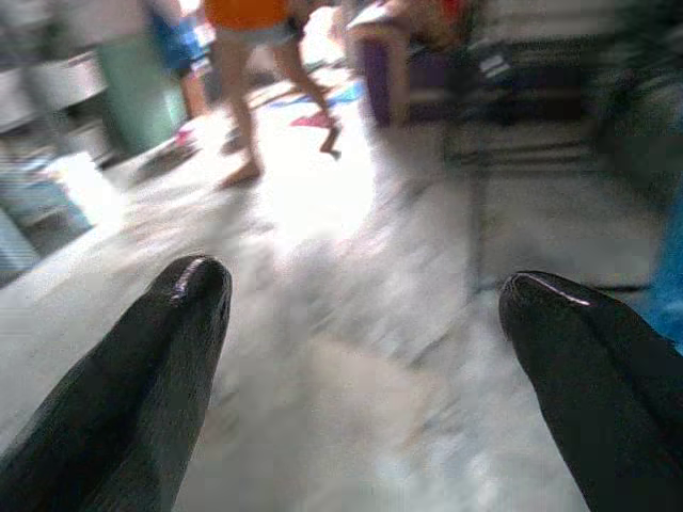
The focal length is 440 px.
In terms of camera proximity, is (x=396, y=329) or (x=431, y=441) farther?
(x=396, y=329)

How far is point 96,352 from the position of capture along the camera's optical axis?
6.6 centimetres

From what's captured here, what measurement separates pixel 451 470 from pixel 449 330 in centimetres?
34.5

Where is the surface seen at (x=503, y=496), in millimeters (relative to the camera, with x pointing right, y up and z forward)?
(285, -431, 769)

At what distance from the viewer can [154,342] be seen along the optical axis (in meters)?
0.067

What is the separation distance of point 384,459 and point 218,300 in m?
0.843

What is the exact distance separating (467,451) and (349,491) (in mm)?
239

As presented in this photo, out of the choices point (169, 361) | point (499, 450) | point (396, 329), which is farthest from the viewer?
point (396, 329)

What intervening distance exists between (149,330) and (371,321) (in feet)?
3.477

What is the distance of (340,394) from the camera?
946 millimetres

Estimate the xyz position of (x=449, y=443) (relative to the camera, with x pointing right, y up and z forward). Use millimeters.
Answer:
(208, -368, 847)

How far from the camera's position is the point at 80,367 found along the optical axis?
0.207 feet

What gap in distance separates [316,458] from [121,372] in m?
0.871

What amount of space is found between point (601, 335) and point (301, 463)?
0.872m

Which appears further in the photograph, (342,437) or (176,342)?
(342,437)

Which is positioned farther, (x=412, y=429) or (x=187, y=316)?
(x=412, y=429)

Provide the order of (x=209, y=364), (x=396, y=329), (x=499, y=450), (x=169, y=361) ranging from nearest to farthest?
(x=169, y=361) → (x=209, y=364) → (x=499, y=450) → (x=396, y=329)

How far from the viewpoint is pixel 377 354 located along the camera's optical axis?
1023mm

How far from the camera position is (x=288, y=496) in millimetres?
800

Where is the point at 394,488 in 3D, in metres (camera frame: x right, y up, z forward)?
(0.093, -0.428, 0.794)

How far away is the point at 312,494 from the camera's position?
31.45 inches

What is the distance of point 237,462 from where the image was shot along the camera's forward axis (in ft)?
2.787

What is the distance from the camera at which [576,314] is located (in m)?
0.074
